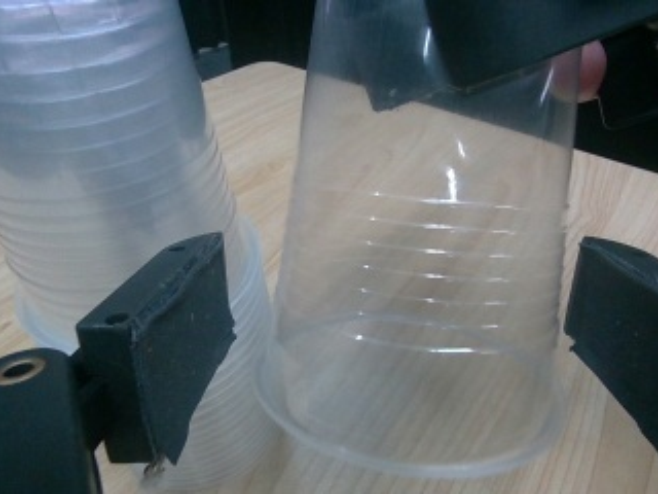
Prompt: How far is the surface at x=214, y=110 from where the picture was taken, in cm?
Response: About 45.4 cm.

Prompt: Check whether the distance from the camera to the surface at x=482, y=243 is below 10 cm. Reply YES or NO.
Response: YES.

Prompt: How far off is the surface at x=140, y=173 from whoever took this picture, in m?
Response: About 0.102 m.

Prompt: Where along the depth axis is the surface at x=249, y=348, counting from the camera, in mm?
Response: About 147 mm.

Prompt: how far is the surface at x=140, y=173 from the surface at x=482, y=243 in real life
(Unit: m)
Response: About 0.077 m.

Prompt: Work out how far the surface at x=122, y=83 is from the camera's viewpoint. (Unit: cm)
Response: About 9.1 cm.

